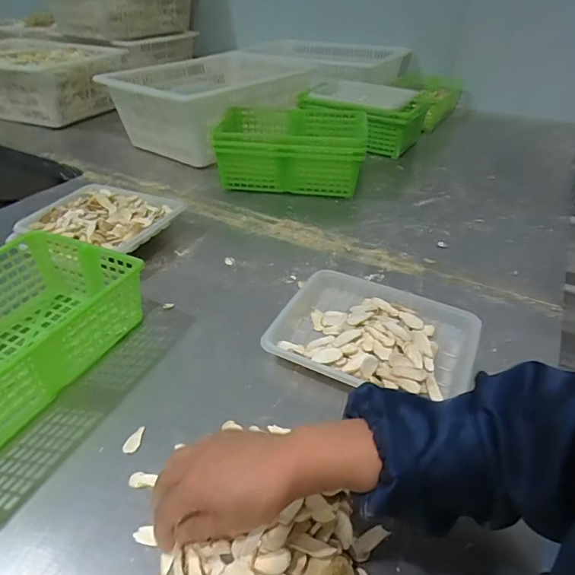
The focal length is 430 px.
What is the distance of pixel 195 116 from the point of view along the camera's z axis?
1050 millimetres

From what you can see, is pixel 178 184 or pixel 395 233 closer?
pixel 395 233

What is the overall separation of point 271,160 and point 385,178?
1.053 feet

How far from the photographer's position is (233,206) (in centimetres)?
98.9

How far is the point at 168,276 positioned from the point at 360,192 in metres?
0.51

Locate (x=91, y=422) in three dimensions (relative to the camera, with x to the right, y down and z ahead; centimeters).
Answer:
(-23.6, 16.3, 51.2)

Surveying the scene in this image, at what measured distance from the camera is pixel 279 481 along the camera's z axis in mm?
336

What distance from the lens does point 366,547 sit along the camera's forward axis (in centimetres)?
39.6

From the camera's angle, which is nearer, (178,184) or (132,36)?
(178,184)

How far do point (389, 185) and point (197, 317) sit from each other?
65.3 cm

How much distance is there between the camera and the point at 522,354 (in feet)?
2.00

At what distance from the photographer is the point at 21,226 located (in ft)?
2.67

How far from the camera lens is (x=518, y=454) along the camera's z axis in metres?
0.31

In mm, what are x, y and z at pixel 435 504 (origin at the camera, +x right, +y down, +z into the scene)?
(119, 174, 341)

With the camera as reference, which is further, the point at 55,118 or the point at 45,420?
the point at 55,118

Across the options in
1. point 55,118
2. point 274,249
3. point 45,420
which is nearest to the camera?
point 45,420

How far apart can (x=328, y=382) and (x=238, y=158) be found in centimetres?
63.9

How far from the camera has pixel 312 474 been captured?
33.9cm

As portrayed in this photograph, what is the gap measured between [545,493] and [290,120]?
1048 mm

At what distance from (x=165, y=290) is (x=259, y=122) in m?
0.66

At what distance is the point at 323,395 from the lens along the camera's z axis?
0.54 m

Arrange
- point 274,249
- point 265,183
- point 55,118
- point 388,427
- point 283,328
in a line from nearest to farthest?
point 388,427
point 283,328
point 274,249
point 265,183
point 55,118

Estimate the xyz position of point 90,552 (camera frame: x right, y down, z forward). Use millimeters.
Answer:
(-184, 249, 399)
